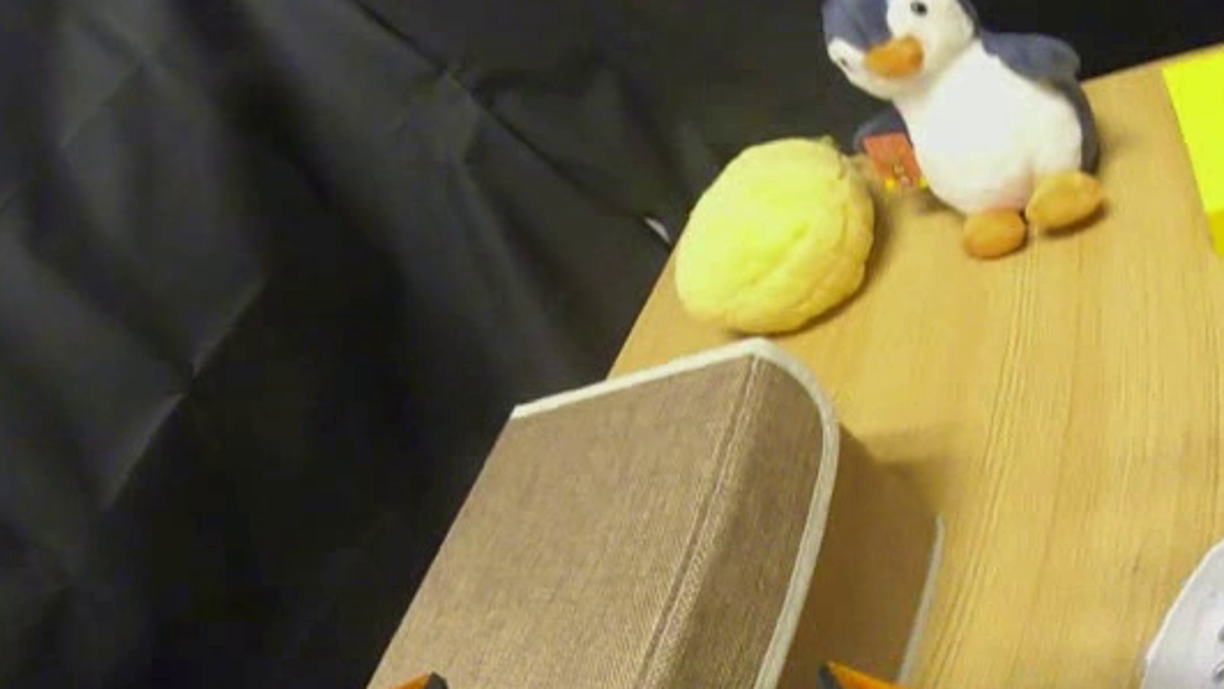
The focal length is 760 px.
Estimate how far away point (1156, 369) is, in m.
0.321
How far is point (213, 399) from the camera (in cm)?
87.2
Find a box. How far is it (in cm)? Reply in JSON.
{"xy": [618, 611], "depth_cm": 24.9}
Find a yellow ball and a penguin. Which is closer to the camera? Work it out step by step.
Yellow ball: pixel (775, 236), depth ≈ 50.6 cm
Penguin: pixel (976, 104), depth ≈ 40.8 cm
Compare the depths: 40.8 < 50.6
Closer: penguin
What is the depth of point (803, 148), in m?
0.553
